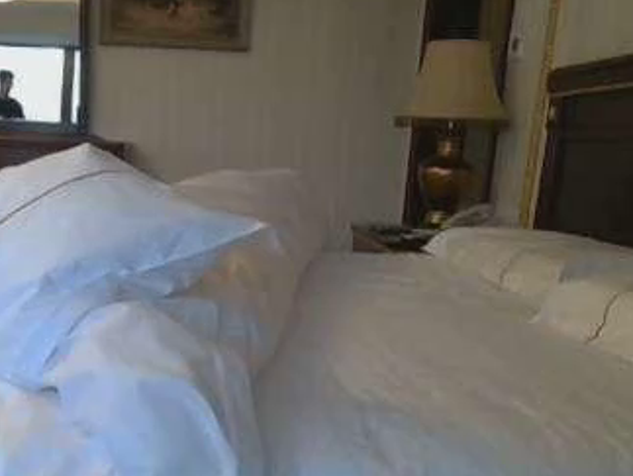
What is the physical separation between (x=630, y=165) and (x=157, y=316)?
1833 mm

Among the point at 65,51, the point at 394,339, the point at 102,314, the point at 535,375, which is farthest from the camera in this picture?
the point at 65,51

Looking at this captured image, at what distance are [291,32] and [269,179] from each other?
8.407 feet

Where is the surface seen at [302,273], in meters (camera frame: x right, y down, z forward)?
(-0.036, 0.087, 1.890)

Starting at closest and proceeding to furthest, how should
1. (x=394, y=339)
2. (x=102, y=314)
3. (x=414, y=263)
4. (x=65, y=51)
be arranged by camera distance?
1. (x=102, y=314)
2. (x=394, y=339)
3. (x=414, y=263)
4. (x=65, y=51)

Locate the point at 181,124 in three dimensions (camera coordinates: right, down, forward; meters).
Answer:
(-0.741, -0.615, 4.252)

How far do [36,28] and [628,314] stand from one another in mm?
3507

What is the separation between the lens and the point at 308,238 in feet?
6.517

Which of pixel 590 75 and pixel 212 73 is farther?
pixel 212 73

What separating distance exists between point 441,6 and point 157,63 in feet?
4.893

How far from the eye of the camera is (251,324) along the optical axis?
988 mm

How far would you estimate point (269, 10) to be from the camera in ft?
13.999

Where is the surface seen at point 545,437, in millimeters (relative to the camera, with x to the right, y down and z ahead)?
(269, 238, 941)

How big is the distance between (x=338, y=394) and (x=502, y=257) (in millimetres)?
1193

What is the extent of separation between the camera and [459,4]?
4229 millimetres

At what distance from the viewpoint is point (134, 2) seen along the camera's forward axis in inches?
162.69

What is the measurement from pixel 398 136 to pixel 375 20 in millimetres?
619

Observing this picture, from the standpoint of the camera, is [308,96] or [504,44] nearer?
[504,44]

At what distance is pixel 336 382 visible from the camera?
3.593 feet

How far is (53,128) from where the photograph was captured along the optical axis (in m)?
4.095

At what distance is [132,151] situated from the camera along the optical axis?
421.7 centimetres

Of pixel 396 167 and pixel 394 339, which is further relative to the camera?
pixel 396 167

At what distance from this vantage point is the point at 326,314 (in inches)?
62.09
